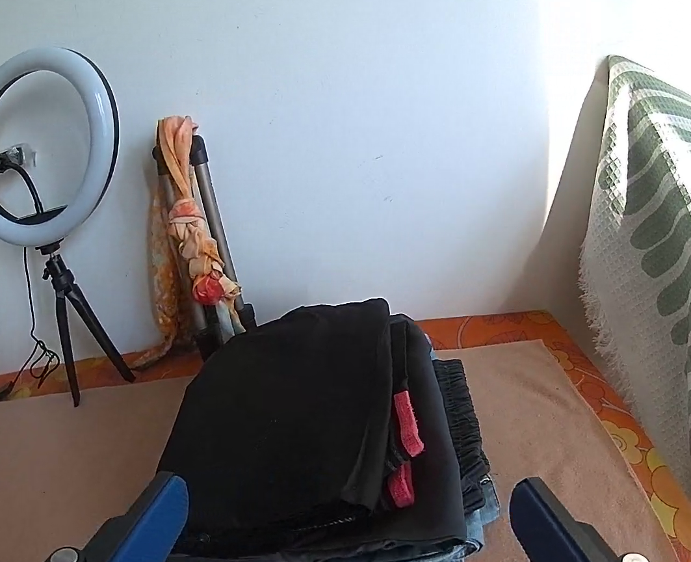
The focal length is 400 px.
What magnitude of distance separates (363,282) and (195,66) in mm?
361

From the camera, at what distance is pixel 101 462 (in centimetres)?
35.9

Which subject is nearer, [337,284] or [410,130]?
[410,130]

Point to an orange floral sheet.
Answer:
[634, 455]

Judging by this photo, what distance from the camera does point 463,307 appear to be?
0.582 metres

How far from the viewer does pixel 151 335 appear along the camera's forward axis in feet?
1.820

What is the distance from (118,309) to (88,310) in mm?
85

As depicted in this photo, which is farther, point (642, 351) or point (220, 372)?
point (642, 351)

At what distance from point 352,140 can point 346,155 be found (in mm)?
20

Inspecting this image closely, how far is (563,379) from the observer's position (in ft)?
1.385

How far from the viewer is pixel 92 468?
350 mm

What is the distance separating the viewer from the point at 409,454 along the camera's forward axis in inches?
9.08

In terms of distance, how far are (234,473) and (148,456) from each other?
0.660 feet

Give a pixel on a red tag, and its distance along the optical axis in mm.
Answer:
(408, 423), 253 mm

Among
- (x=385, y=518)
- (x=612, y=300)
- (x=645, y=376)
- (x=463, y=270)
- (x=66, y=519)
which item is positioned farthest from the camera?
(x=463, y=270)

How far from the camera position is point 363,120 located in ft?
1.501

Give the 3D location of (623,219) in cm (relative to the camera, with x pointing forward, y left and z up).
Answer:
(42.8, -35.8, 9.9)

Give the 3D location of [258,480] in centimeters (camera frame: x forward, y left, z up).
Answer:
(22.8, 5.6, -12.5)

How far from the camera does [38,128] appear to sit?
0.395 metres
